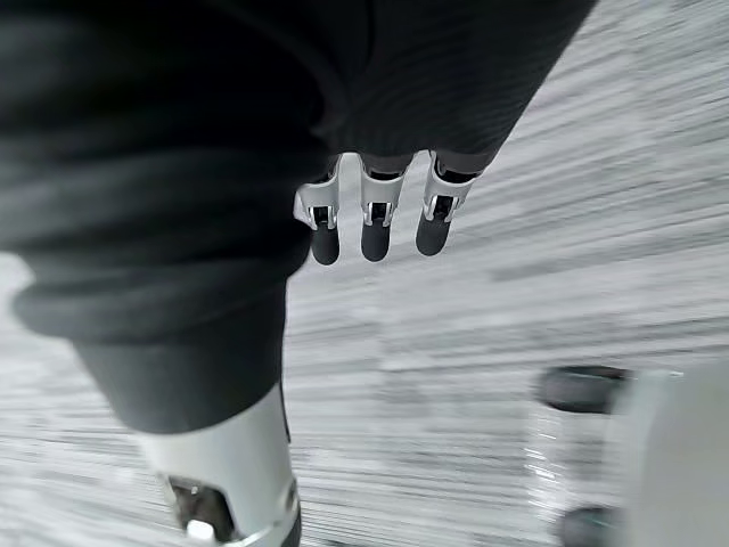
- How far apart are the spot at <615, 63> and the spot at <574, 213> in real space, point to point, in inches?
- approx. 10.0 inches
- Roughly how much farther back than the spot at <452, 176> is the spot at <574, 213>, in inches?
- approx. 16.2 inches
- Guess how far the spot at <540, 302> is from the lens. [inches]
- approx. 21.9 inches
